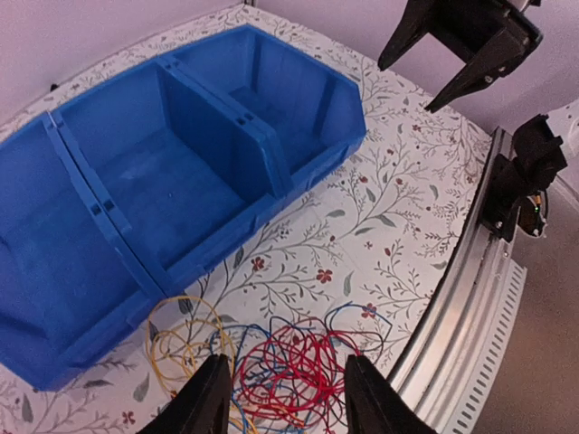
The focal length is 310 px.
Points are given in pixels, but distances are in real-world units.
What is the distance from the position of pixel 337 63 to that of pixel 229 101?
372 mm

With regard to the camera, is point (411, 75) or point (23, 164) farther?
point (411, 75)

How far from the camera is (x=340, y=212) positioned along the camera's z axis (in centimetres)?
37.9

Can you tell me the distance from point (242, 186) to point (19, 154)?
10.52 inches

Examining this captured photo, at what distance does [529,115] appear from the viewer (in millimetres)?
496

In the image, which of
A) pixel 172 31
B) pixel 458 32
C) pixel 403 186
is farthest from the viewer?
pixel 172 31

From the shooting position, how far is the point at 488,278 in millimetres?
355

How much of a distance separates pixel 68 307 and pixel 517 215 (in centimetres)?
64.5

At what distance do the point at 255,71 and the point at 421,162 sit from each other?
11.59 inches

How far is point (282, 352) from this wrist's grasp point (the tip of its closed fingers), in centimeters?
20.7

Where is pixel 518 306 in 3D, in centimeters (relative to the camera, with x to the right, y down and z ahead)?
(32.6, 13.2, 33.5)

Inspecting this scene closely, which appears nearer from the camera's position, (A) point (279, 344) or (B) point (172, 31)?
(A) point (279, 344)

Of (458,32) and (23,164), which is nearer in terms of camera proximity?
(458,32)

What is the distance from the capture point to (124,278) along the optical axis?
290mm

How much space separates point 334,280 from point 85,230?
0.29 metres

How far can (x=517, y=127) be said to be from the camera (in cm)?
53.5

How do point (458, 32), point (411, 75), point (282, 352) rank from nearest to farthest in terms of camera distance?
point (458, 32) → point (282, 352) → point (411, 75)

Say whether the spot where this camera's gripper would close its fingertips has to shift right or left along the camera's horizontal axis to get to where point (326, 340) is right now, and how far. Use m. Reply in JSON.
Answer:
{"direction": "right", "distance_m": 0.039}

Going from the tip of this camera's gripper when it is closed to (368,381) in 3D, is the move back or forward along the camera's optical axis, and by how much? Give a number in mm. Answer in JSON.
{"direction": "back", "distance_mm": 20}

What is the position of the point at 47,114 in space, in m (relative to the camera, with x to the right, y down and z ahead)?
(-0.262, -0.108, 0.256)

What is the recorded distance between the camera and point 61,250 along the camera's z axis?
0.29 meters

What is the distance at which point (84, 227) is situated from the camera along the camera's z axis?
1.021ft

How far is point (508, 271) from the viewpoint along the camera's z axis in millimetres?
364

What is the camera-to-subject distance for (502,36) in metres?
0.14

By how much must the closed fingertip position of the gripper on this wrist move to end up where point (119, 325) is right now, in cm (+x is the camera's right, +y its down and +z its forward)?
(-14.0, 4.2, 12.7)

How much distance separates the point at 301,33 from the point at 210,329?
2.092ft

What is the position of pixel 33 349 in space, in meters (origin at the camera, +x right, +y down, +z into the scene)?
(-0.228, 0.123, 0.194)
